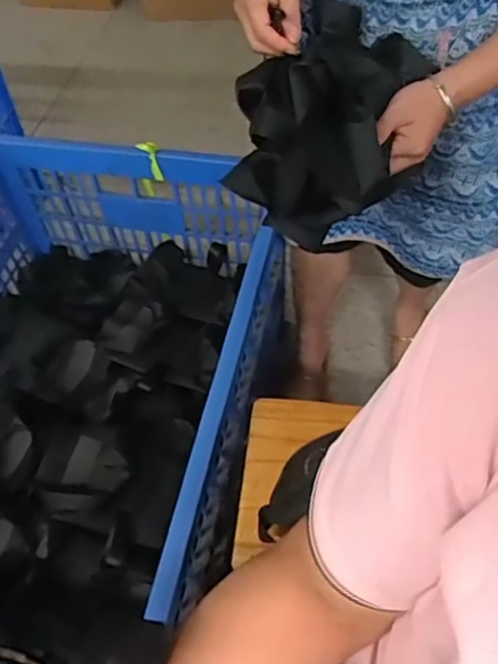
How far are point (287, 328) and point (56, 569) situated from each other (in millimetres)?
710

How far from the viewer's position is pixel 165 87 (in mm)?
1842

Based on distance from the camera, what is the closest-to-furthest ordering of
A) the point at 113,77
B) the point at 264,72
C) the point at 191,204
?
1. the point at 264,72
2. the point at 191,204
3. the point at 113,77

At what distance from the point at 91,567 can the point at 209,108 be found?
1.282 m

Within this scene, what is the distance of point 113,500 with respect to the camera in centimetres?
93.3

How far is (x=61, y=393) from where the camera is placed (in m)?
1.103

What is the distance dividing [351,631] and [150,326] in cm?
79.7

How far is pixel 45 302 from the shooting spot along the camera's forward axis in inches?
50.04

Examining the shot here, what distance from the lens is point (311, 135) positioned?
21.73 inches

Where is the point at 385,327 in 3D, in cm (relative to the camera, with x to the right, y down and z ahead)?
(31.7, -1.6, 142.5)

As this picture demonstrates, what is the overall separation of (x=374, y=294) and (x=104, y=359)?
27.19 inches

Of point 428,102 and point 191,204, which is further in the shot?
point 191,204

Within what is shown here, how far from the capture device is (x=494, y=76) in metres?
0.586

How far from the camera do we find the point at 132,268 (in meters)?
1.252

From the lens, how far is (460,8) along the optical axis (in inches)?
23.07

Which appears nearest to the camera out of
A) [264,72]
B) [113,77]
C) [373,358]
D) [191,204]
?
[264,72]

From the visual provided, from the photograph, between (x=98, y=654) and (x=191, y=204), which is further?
(x=191, y=204)

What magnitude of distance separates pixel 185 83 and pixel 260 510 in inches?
55.90

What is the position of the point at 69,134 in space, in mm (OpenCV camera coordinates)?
(-592, -652, 1928)

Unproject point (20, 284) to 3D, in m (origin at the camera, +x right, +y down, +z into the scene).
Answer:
(-0.482, -0.104, 1.274)

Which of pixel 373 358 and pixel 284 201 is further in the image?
pixel 373 358

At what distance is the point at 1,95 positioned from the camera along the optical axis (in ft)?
4.690

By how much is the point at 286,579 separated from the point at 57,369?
85.4 centimetres
